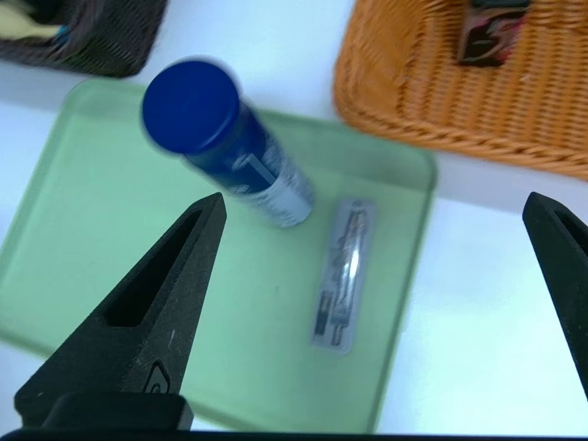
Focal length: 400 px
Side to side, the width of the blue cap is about 0.045 m.
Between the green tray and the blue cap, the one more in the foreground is the blue cap.
